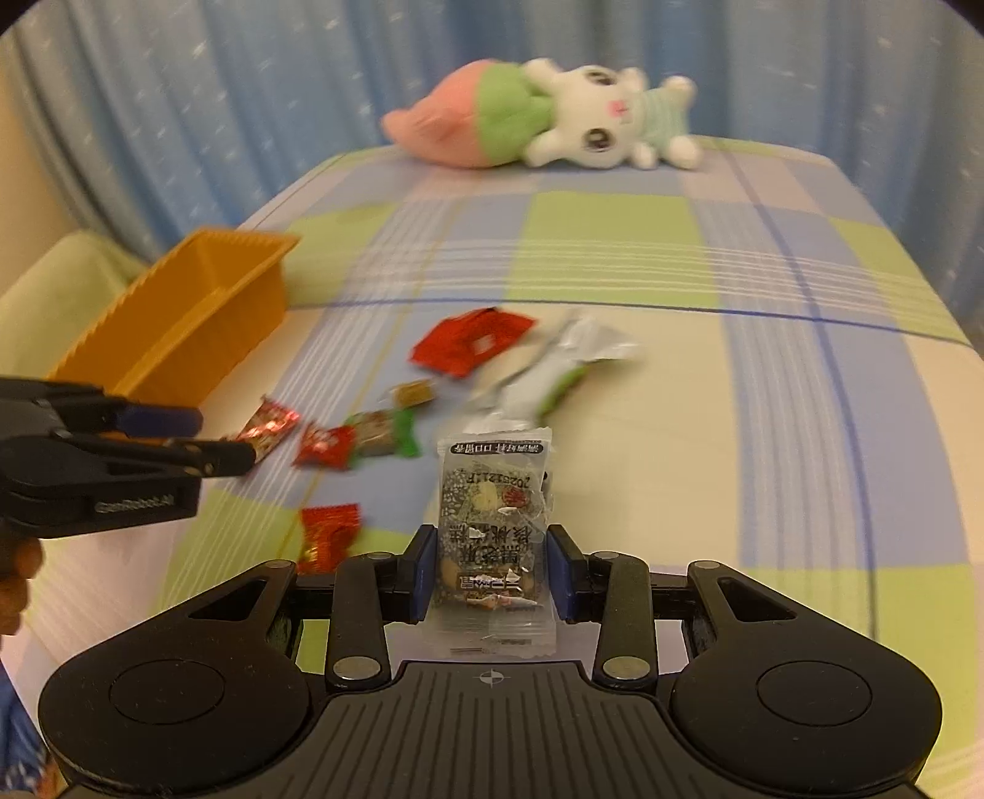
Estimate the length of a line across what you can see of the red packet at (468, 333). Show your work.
True size ≈ 3.1 cm
Edges: (457, 317), (486, 360)
Apparent size = √((486 − 457)² + (360 − 317)²) = 52 px
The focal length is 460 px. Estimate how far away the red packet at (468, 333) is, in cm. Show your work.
Depth = focal length × true size / apparent size = 460 × 3.1 / 52 = 27.4 cm
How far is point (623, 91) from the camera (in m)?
0.371
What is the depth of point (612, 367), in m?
0.256
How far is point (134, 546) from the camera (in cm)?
23.5
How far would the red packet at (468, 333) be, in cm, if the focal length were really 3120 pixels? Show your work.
Depth = focal length × true size / apparent size = 3120 × 3.1 / 52 = 186.0 cm
